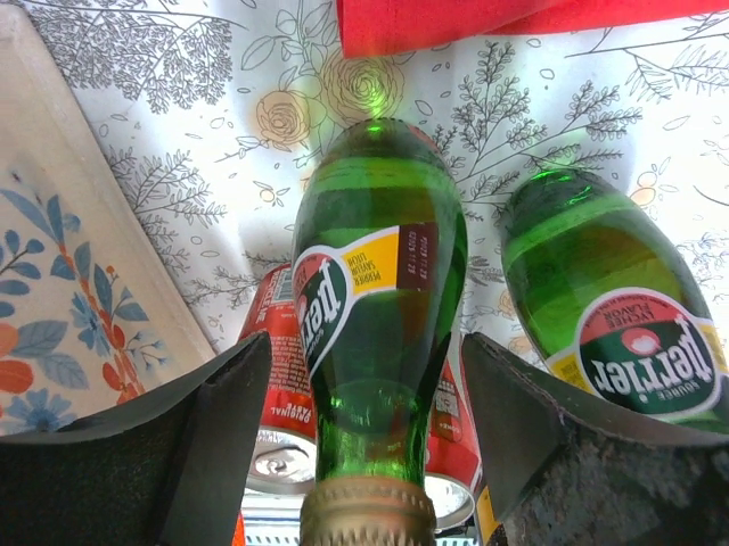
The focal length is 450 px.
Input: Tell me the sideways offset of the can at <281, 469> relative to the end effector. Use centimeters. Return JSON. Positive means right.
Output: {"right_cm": -3.8}
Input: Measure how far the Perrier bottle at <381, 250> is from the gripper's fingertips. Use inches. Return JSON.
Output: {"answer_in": 1.3}
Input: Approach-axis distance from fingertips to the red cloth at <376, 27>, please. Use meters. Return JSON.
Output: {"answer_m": 0.109}
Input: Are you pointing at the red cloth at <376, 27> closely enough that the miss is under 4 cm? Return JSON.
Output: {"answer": false}
